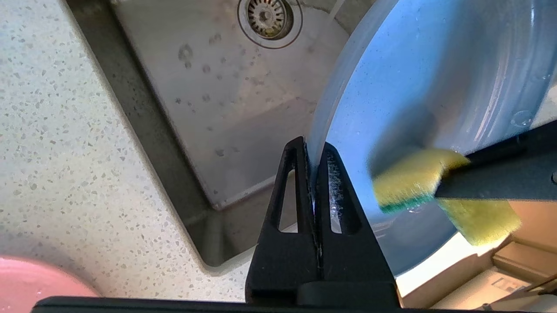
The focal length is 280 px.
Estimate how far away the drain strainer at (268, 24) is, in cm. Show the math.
True size ≈ 11.4 cm
Edge pixels: (240, 24), (301, 24)
Apparent size = 301 - 240 = 61 px
Distance = focal length * true size / apparent size = 280 * 11.4 / 61 = 52.3 cm
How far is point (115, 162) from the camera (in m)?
0.247
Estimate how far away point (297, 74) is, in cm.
52.1
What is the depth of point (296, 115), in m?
0.518
